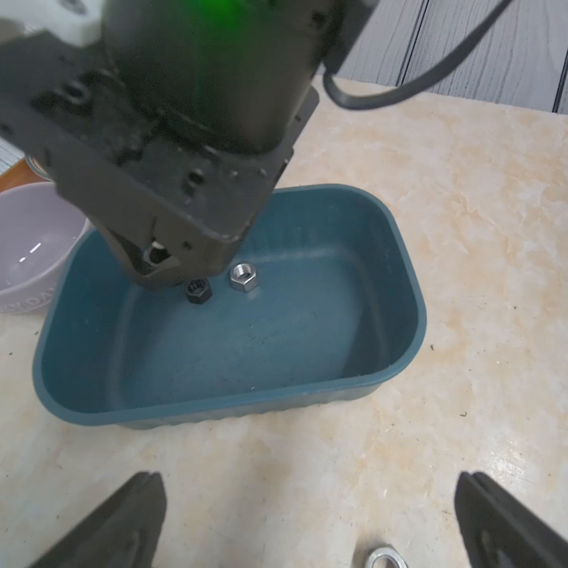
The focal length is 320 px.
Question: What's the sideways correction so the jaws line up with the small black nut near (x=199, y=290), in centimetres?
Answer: left by 8.6 centimetres

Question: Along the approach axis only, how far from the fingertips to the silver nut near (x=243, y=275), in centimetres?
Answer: 20.0 centimetres

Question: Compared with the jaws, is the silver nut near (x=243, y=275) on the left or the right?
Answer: left

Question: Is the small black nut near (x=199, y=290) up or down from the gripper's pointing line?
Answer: down

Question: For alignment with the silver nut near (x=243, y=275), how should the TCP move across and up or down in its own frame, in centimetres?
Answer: left by 5.0 centimetres; down by 2.3 centimetres

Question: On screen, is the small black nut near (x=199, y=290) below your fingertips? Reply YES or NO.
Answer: NO

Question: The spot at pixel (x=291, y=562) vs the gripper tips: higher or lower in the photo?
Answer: lower

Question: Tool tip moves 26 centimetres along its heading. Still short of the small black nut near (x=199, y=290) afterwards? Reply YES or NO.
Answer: NO

